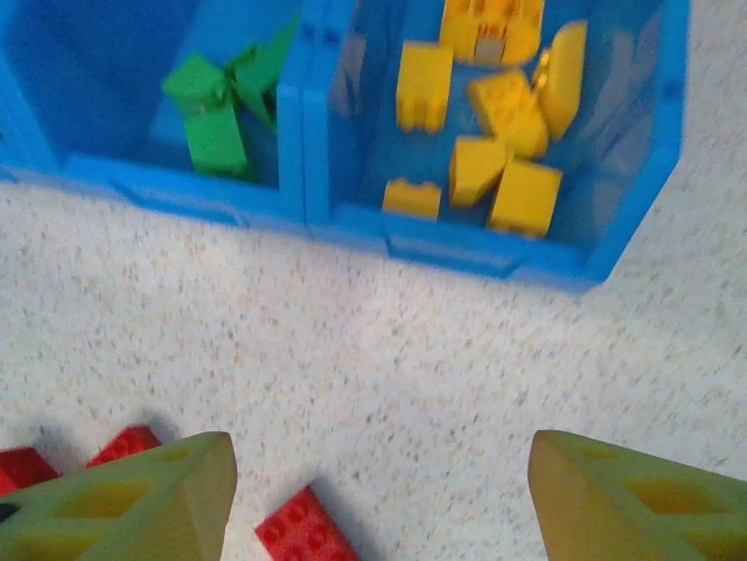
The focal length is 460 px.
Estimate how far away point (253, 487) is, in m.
0.26
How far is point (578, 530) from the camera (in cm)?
7.3
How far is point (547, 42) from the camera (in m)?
0.31
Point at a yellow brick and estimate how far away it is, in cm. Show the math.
Position in the image: (424, 84)
Endpoints: (398, 84), (448, 90)
Apparent span = √((448 - 398)² + (90 - 84)²) = 50 px
Real span ≈ 3.0 cm
Depth = focal length × real span / apparent span = 460 × 3.0 / 50 = 27.6 cm
